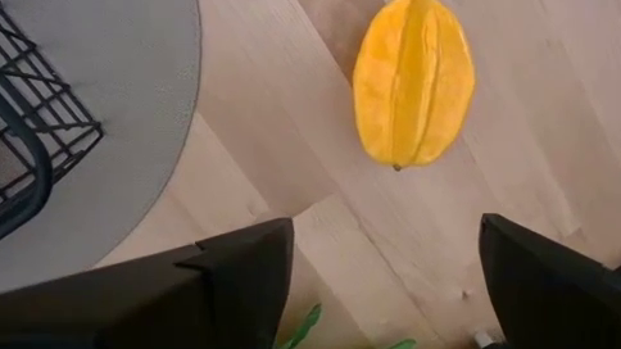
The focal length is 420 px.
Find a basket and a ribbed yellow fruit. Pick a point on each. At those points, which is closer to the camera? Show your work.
Basket: pixel (23, 130), depth: about 14.6 cm
Ribbed yellow fruit: pixel (413, 72), depth: about 22.6 cm
Depths: 14.6 < 22.6
Closer to the camera: basket
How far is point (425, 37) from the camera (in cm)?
22.4
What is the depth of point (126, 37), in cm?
25.4
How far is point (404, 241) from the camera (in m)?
0.314
